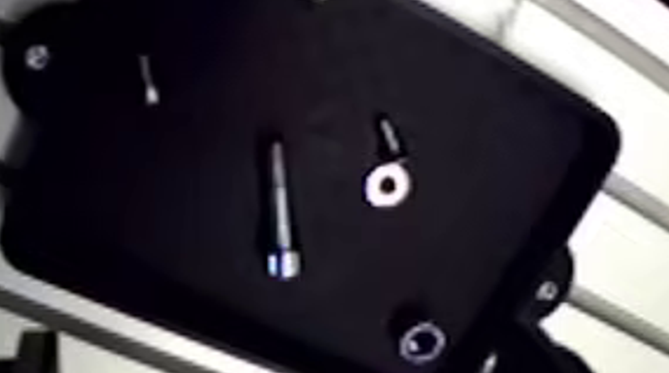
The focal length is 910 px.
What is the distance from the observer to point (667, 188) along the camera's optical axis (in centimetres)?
37.4

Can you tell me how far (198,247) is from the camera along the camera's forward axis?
338mm

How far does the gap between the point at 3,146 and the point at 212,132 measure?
77mm

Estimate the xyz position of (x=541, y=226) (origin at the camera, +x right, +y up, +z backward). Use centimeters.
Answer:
(8.4, -1.5, -36.0)

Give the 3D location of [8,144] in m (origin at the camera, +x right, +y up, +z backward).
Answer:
(-0.118, 0.016, -0.312)

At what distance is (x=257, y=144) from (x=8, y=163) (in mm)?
92

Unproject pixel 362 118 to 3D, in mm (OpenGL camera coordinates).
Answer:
(11, 25, -332)

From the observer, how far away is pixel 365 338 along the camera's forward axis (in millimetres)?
368

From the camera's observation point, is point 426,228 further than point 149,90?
Yes

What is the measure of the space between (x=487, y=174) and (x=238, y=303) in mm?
110

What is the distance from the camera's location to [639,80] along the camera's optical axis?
0.35m

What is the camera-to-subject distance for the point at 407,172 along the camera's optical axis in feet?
1.12

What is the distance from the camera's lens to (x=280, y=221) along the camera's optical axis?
33.0 cm

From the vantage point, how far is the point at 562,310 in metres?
0.39

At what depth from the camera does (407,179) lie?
342 mm

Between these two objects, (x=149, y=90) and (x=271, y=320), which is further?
(x=271, y=320)

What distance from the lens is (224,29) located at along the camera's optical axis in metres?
0.31

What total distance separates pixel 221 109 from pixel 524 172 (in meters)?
0.12

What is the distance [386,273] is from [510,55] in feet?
0.33

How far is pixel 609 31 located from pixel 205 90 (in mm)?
164

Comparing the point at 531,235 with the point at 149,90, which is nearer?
the point at 149,90
